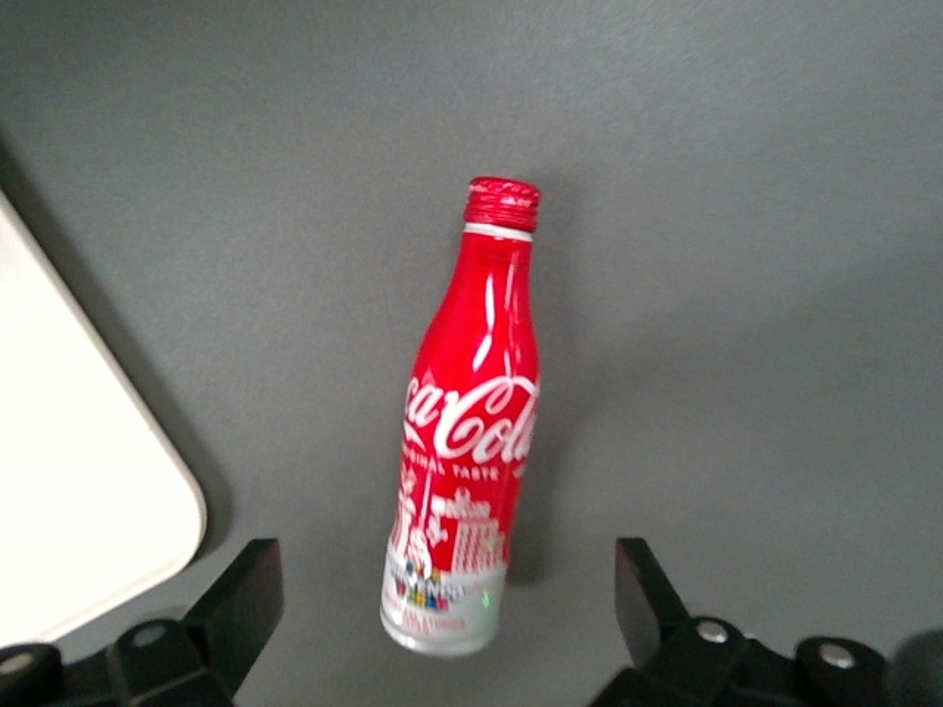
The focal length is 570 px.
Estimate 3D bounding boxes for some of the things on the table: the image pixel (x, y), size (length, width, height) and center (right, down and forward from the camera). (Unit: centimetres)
- red coca-cola bottle: [473, 391], [18.3, 4.7, 5.3], [0.0, 2.5, 23.2] cm

